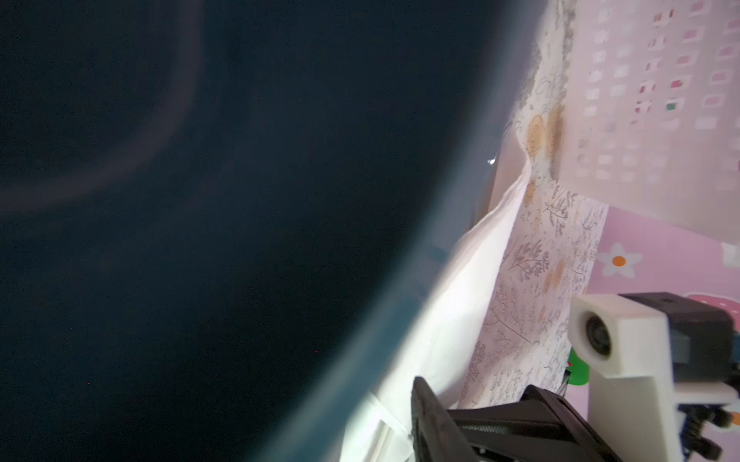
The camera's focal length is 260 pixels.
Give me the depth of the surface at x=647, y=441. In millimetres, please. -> 117 mm
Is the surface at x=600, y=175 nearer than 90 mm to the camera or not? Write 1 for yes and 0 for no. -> 0
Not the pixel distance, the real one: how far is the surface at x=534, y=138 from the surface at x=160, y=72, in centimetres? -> 21.8 cm
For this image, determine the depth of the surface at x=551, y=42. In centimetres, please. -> 17.4 cm
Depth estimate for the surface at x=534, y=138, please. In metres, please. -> 0.188 m
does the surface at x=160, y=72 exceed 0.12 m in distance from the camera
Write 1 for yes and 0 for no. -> 0
